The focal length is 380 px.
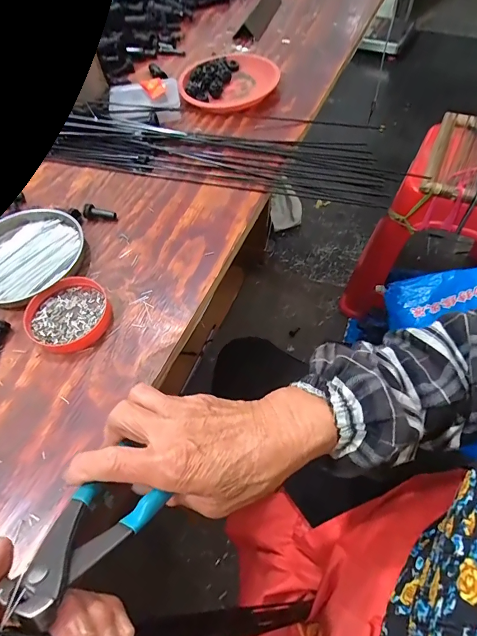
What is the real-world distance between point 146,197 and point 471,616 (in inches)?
18.72

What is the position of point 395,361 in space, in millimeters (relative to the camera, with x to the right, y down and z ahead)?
(119, 33, 285)

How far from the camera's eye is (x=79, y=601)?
19.9cm

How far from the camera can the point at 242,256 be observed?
1.269 meters

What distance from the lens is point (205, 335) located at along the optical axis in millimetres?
1247

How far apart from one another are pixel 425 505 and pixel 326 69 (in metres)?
0.615

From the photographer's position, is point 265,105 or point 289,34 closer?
point 265,105

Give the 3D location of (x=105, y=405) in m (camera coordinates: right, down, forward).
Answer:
(-0.117, 0.077, 0.332)

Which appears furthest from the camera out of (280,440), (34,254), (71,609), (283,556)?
(283,556)

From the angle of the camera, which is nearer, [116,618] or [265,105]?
[116,618]

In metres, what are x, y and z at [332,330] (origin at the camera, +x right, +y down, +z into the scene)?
(0.312, 0.040, 1.245)

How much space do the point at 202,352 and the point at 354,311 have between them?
51.6 centimetres

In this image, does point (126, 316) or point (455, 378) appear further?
point (126, 316)

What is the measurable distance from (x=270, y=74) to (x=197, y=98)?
118mm

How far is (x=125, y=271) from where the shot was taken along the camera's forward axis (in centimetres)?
41.5

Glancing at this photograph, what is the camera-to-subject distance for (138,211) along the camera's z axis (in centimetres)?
46.4

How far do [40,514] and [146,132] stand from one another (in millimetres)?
471

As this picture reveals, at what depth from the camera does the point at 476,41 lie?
4.945ft

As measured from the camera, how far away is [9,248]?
0.442m

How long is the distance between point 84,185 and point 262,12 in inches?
21.40

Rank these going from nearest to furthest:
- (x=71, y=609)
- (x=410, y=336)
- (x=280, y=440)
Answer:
(x=71, y=609)
(x=280, y=440)
(x=410, y=336)

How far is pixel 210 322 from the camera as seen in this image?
1264mm

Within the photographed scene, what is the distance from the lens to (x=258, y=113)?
21.52 inches
